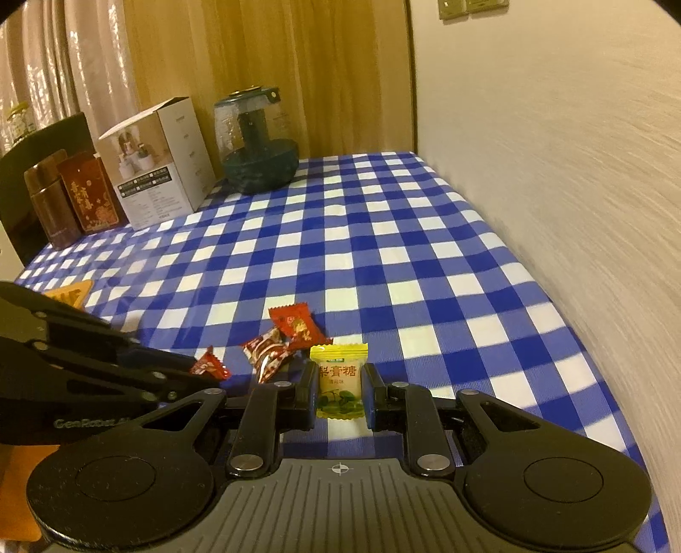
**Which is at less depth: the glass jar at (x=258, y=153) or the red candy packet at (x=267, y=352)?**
red candy packet

